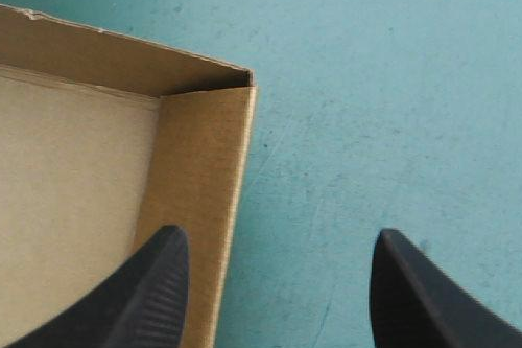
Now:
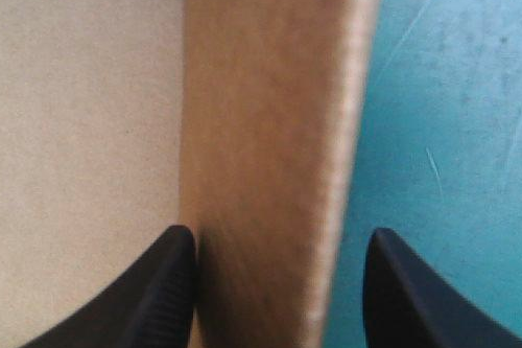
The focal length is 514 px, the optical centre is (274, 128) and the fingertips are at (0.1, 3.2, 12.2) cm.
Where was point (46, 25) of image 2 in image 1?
[72, 152]
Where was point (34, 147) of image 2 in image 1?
[47, 222]
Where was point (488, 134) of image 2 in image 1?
[301, 220]
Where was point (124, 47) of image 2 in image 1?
[115, 166]
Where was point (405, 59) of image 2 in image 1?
[262, 180]
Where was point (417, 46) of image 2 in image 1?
[267, 174]
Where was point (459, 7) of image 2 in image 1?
[286, 158]
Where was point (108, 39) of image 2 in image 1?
[106, 161]
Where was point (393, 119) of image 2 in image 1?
[257, 210]
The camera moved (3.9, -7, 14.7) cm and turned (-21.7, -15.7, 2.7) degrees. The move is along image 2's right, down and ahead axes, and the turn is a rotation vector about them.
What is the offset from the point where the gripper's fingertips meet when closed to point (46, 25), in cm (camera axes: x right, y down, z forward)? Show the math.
In image 1: (72, 152)
Lens distortion: small
Corrected for the turn = (72, 152) rotated by (21.7, 15.7, -2.7) degrees = (214, -39)
Shift in x = 214 - 46 = 168 px
Pixels from centre = 214 - 274 = -60 px
Depth = (focal length * move right - pixels from centre * move ahead) / shift = (514 * 3.9 - (-60) * 14.7) / 168 = (2004.6 - (-882)) / 168 = 2886.6 / 168 = 17.2 cm
Right of the camera = (x - centre x) * depth / focal length = (46 - 274) * 17.2 / 514 = -7.6 cm
Down from the camera = (y - centre y) * depth / focal length = (25 - 128) * 17.2 / 514 = -3.4 cm
Offset = (right, down, depth) - fingertips = (-7.6, -3.4, 17.2) - (0.1, 3.2, 12.2) = (-7.7, -6.6, 5.0) cm
Is that point where the fingertips would close? no
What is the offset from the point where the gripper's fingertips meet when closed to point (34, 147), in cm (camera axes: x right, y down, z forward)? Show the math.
In image 1: (47, 222)
Lens distortion: small
Corrected for the turn = (47, 222) rotated by (21.7, 15.7, -2.7) degrees = (202, 31)
Shift in x = 202 - 34 = 168 px
Pixels from centre = 202 - 274 = -72 px
Depth = (focal length * move right - pixels from centre * move ahead) / shift = (514 * 3.9 - (-72) * 14.7) / 168 = (2004.6 - (-1058.4)) / 168 = 3063 / 168 = 18.2 cm
Right of the camera = (x - centre x) * depth / focal length = (34 - 274) * 18.2 / 514 = -8.5 cm
Down from the camera = (y - centre y) * depth / focal length = (147 - 128) * 18.2 / 514 = 0.7 cm
Offset = (right, down, depth) - fingertips = (-8.5, 0.7, 18.2) - (0.1, 3.2, 12.2) = (-8.6, -2.5, 6.0) cm
Is that point where the fingertips would close? no
